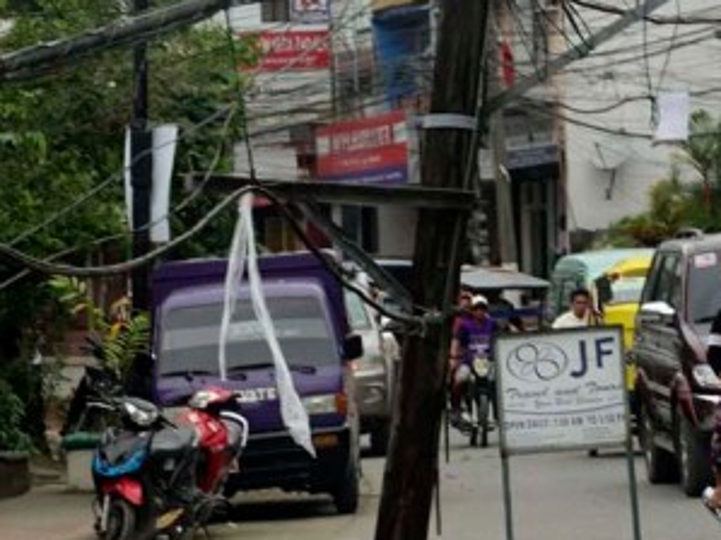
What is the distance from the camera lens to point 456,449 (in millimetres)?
34803

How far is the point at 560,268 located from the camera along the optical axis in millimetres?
37884

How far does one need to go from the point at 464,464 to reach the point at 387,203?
17779mm

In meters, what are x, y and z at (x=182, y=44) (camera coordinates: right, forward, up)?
(-2.39, 36.25, 3.02)

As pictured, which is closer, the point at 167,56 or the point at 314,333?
the point at 314,333

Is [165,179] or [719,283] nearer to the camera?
[719,283]

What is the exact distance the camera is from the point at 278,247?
2373 inches

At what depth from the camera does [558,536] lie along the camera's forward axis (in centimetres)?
1923

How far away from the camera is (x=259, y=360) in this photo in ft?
80.8

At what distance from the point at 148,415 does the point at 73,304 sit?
27.4 feet

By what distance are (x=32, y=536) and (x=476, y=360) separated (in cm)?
1535

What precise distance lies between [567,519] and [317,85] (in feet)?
100

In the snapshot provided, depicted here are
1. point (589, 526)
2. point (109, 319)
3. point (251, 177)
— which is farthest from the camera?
point (109, 319)

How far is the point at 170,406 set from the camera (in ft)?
76.9

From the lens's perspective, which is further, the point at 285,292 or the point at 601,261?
the point at 601,261

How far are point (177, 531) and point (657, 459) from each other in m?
4.78

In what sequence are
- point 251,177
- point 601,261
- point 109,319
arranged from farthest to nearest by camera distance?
point 601,261 → point 109,319 → point 251,177

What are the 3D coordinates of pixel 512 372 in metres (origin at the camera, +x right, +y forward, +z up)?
(0.87, 15.53, -0.59)

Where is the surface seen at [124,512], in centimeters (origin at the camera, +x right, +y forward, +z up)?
(-178, 2053, -183)

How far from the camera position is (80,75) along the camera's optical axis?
32960 millimetres

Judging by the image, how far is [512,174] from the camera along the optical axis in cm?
6181

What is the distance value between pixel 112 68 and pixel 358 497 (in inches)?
406

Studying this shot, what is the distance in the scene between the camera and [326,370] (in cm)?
2437
